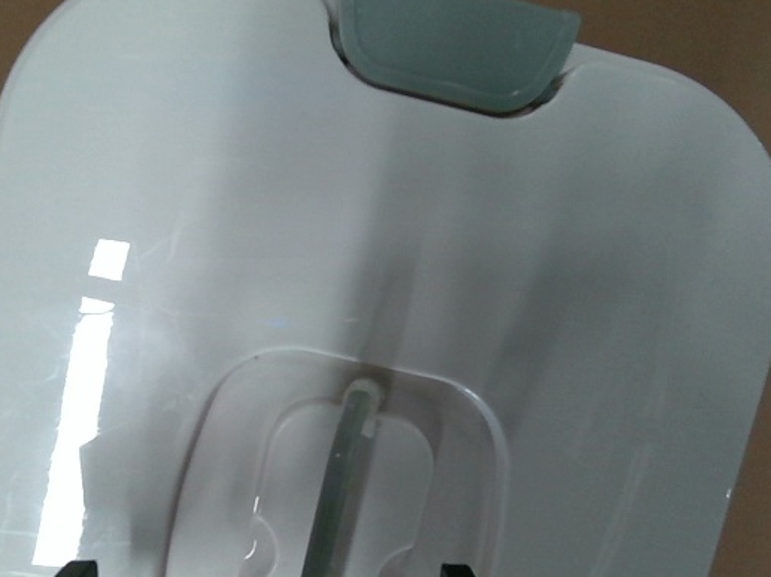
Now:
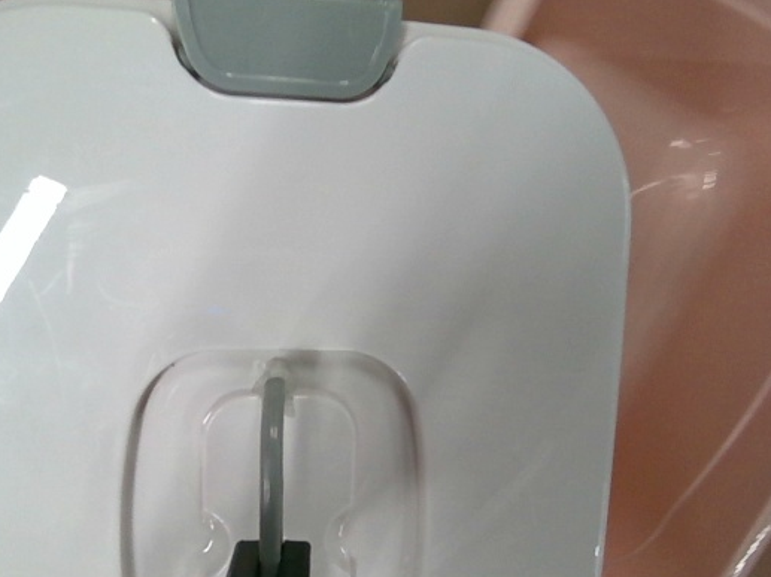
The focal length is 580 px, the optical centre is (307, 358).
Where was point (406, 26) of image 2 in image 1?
moved
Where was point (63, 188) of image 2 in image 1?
moved
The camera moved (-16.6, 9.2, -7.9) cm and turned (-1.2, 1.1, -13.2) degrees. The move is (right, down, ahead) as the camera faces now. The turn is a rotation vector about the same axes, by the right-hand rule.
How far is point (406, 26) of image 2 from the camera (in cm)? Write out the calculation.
Same point in image 1: it moved, so can't triangulate
Estimated depth ≈ 16.2 cm
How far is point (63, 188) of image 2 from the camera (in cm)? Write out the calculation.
Same point in image 1: it moved, so can't triangulate
Estimated depth ≈ 15.8 cm
